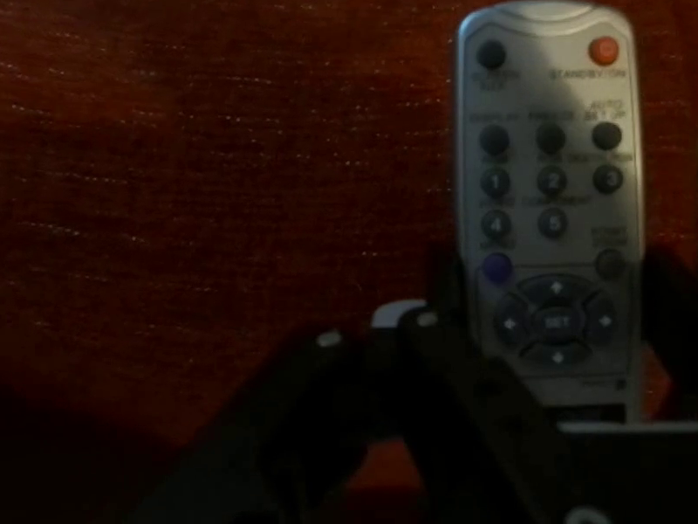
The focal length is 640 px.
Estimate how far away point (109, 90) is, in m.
0.295
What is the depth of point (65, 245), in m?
0.289
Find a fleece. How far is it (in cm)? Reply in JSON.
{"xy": [179, 156], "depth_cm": 28.5}
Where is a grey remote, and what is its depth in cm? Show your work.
Position in the image: (552, 104)
Opposite edges: (455, 212), (642, 209)
Size in pixels = sqrt((642 - 455)^2 + (212 - 209)^2) = 187 px
Real size: about 4.6 cm
Distance = focal length * real size / size in pixels = 640 * 4.6 / 187 = 15.7 cm
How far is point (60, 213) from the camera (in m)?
0.288
